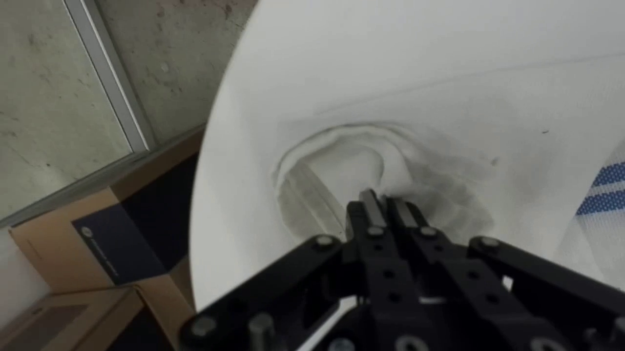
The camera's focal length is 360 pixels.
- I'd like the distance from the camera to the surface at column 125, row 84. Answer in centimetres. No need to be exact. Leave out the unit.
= 124
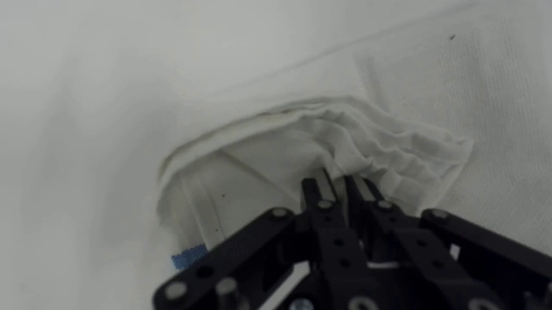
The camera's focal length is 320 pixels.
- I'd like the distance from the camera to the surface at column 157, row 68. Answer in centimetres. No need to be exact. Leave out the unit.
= 19
